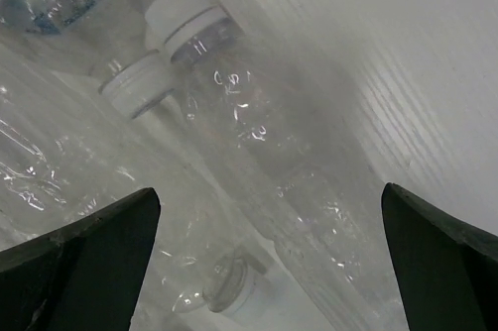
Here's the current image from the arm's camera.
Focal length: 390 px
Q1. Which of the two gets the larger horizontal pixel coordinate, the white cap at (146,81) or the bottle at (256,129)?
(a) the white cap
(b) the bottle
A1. b

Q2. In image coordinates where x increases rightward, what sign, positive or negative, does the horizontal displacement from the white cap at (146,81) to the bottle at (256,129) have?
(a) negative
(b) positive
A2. b

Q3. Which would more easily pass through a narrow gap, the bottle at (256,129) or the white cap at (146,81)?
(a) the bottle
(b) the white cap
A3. b

